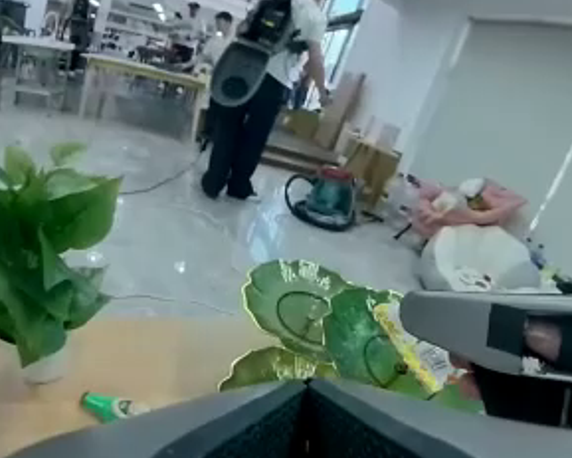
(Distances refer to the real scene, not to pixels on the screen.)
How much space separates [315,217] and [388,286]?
828 mm

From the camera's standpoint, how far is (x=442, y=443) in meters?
0.06

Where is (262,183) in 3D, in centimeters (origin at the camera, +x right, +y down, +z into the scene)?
(-23.5, -44.6, 291.0)

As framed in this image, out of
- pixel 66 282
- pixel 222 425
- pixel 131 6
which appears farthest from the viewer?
pixel 131 6

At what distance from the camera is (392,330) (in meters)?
0.23

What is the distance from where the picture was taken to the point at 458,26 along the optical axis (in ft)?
9.13

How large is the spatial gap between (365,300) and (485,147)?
3132mm

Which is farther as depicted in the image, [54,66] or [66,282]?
[54,66]

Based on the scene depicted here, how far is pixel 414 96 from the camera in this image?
130.23 inches

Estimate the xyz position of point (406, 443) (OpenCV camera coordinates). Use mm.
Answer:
(28, 51, 59)

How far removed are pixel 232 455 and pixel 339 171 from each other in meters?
2.50

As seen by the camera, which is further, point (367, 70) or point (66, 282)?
point (367, 70)

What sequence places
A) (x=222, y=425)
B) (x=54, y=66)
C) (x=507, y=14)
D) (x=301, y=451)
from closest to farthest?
1. (x=222, y=425)
2. (x=301, y=451)
3. (x=507, y=14)
4. (x=54, y=66)

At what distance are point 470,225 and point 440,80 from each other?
6.651 feet

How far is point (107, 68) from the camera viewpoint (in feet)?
9.06

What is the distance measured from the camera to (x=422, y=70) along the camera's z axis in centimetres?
320.9

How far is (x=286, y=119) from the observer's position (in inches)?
190.43

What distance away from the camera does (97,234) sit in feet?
0.85

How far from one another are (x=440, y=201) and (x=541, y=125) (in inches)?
48.78

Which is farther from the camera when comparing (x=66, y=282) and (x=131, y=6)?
(x=131, y=6)

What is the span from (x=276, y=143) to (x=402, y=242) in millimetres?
2074

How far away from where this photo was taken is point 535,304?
0.09 metres

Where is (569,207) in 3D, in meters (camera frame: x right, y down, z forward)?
(2.280, -0.181, 1.848)
